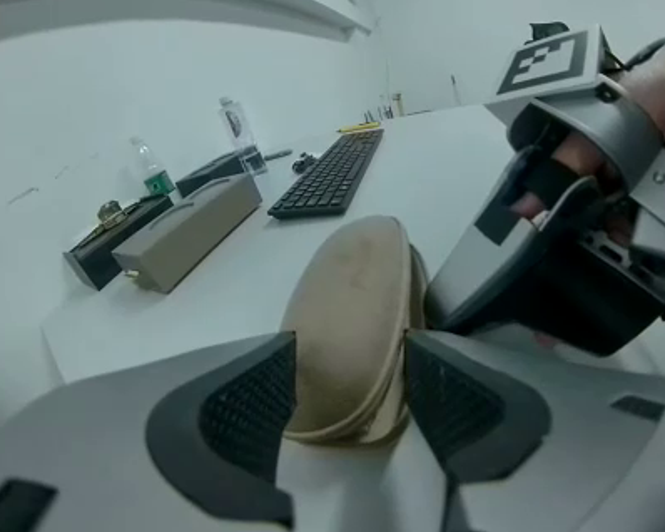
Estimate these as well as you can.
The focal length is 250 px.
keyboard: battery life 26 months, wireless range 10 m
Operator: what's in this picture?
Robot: a gripper is holding a tan, rounded case-like object over a white table, with a keyboard, some boxes and plastic bottles further back.
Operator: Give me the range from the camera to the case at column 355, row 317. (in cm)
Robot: 12.0
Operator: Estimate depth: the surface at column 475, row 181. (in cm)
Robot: 30.5
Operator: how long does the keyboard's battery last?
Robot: the keyboard's battery lasts 26 months.
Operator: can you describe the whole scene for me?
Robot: a gripper's two jaws with dark textured pads are closed around a tan, rounded object above a white table. a black keyboard, a few long boxes and two clear plastic bottles sit further back, near a pale wall. on the right, a hand is in another grey and black device with a black and white square marker on it.
